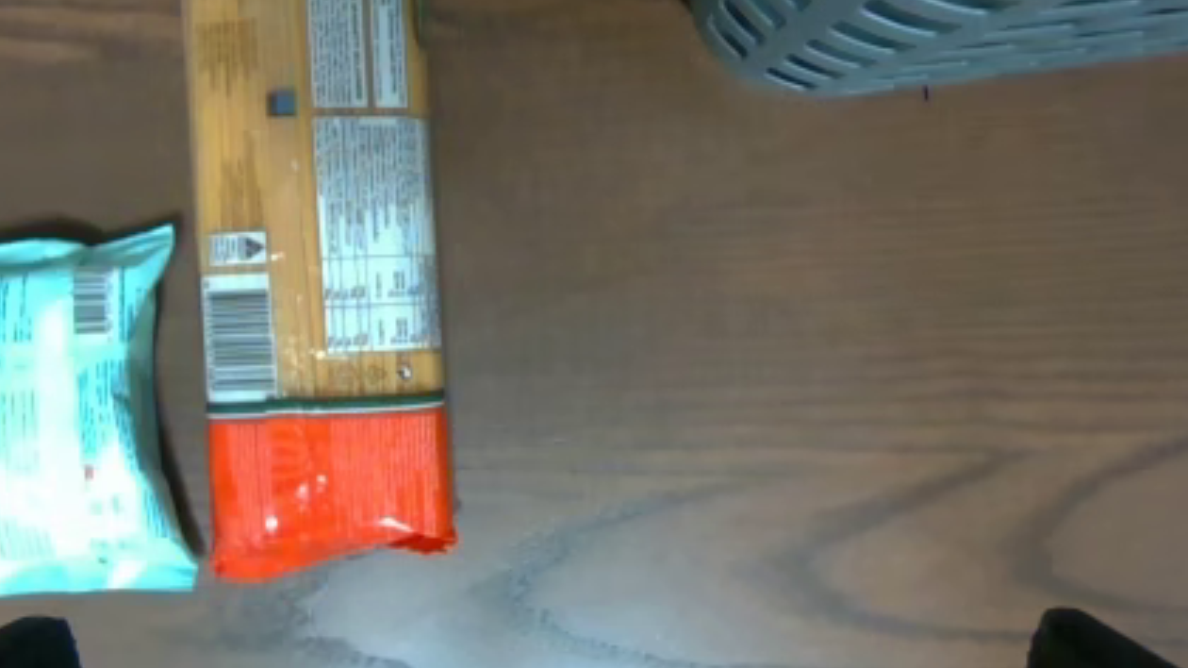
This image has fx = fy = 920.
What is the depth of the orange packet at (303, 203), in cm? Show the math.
Physical size ≈ 8.2 cm
Endpoints: (195, 209), (433, 196)
Apparent size = √((433 - 195)² + (209 - 196)²) = 238 px
Distance from the camera = focal length · physical size / apparent size = 920 · 8.2 / 238 = 31.7 cm
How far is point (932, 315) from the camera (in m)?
0.359
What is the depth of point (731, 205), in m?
0.354
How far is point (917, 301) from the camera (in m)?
0.359
